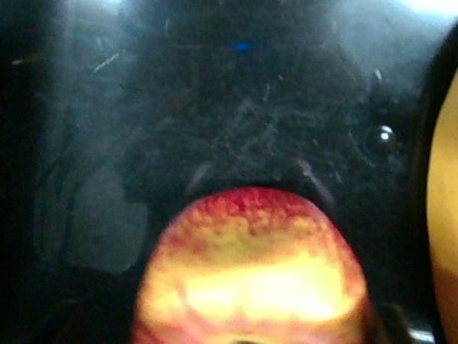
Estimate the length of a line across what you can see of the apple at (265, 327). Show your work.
Real size ≈ 6.0 cm
Endpoints: (132, 327), (367, 327)
Apparent size = 367 - 132 = 235 px
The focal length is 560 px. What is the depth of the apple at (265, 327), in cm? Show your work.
Distance = focal length × real size / apparent size = 560 × 6.0 / 235 = 14.3 cm
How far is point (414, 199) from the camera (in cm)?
19.8
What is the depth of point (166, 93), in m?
0.19
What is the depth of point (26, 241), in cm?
20.2
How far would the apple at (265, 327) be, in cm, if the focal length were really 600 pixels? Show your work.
Distance = focal length × real size / apparent size = 600 × 6.0 / 235 = 15.3 cm
